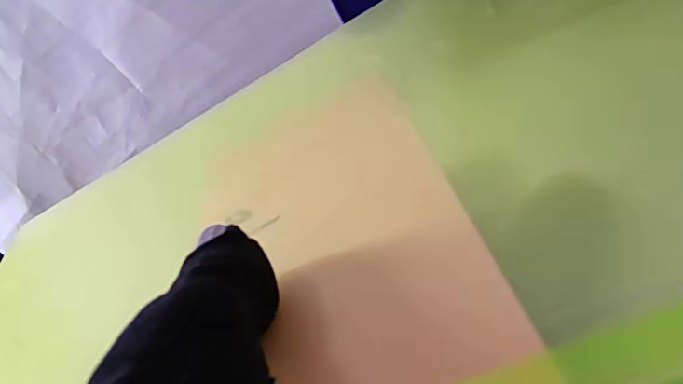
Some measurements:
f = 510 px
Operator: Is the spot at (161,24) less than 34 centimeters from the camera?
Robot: no
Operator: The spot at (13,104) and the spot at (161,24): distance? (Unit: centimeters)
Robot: ~23 centimeters
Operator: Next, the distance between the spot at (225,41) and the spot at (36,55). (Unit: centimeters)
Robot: Best guess: 23 centimeters.
